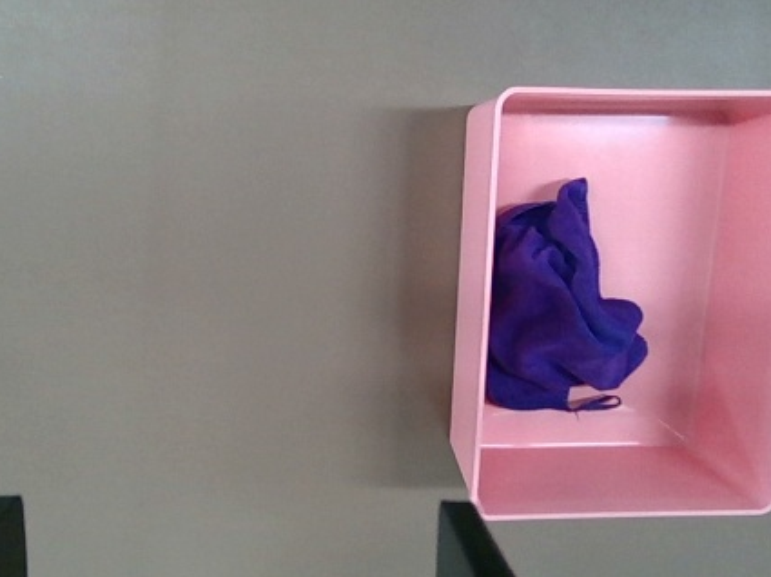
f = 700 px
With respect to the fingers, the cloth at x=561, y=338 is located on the right.
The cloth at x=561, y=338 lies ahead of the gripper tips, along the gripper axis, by three hundred eighty-two millimetres.
